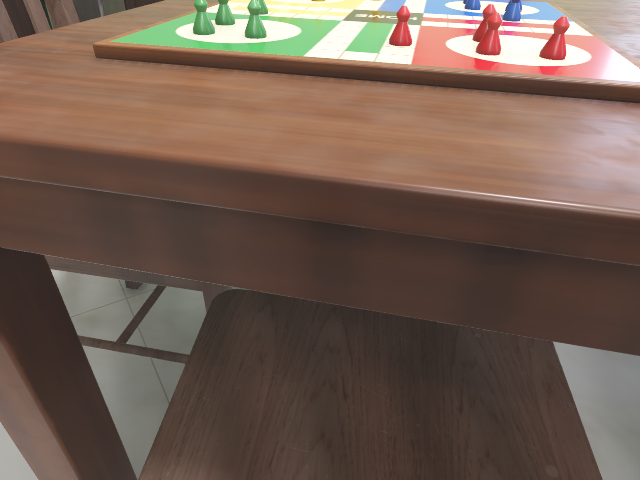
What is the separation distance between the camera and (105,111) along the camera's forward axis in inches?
10.80

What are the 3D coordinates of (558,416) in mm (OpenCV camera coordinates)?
(241, 178, 453)

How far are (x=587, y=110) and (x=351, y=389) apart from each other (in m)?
0.334

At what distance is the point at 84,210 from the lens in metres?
0.299

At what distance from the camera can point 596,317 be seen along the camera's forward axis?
257 millimetres

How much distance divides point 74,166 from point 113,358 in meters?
0.960

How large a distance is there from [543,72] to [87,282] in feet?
4.259

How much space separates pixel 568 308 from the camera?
0.846 feet

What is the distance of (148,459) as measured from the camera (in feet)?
1.342

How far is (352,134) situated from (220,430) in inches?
12.74

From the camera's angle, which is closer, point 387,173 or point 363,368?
point 387,173

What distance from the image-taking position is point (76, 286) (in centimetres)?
127.7

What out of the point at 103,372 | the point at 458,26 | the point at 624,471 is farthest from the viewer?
the point at 103,372

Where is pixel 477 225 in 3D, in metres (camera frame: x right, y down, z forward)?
(0.073, -0.007, 0.208)

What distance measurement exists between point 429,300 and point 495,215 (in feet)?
0.293

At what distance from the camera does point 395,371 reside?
0.495 metres

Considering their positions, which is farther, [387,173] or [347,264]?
[347,264]

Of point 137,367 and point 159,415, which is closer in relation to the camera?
point 159,415

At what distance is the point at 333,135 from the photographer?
0.822ft

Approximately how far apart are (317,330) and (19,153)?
37.3cm

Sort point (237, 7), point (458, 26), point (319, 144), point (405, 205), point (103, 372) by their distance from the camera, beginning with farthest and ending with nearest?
point (103, 372) → point (237, 7) → point (458, 26) → point (319, 144) → point (405, 205)

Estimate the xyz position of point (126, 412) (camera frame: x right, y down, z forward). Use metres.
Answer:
(-0.411, 0.366, 0.954)

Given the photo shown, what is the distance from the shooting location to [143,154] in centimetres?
22.8
